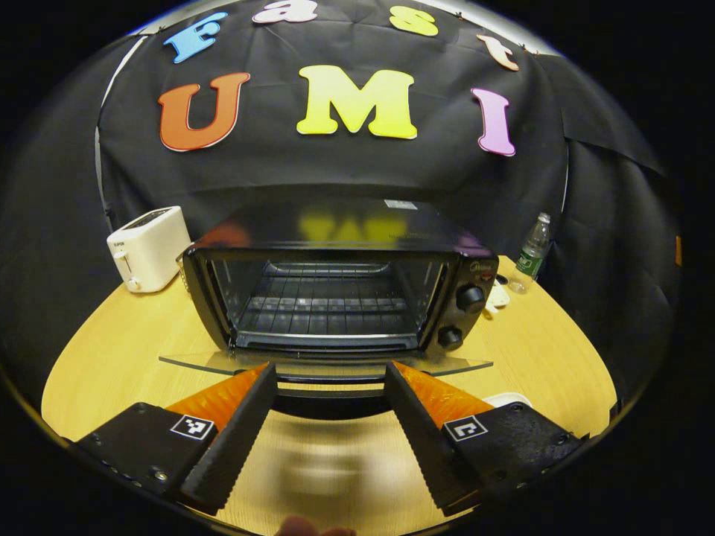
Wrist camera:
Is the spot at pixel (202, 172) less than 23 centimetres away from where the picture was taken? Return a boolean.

False

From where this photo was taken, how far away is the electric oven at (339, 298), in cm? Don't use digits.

Thirty-four centimetres.

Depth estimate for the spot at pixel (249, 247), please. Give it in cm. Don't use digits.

Eighteen centimetres.

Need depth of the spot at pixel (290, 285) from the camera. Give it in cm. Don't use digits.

Thirty-five centimetres.

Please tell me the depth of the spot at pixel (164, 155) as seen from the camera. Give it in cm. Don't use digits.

Forty-four centimetres.

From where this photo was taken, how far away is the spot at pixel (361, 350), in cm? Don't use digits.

Twenty-six centimetres.

